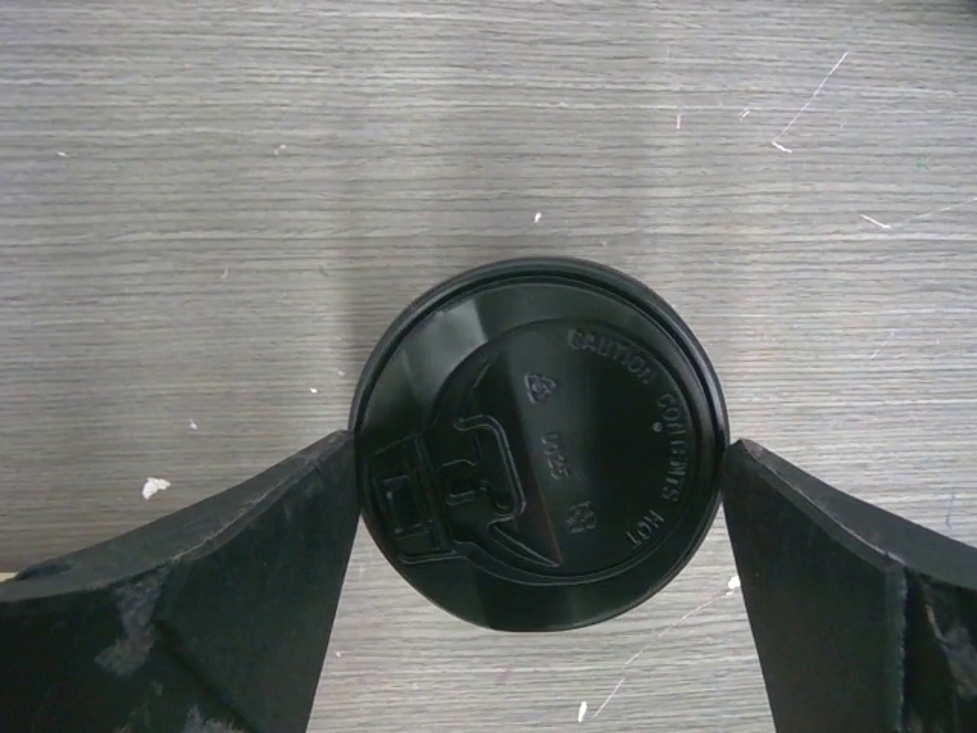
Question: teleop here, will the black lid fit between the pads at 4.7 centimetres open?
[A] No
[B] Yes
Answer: A

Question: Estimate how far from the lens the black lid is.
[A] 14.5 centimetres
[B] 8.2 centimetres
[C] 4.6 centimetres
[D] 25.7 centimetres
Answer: A

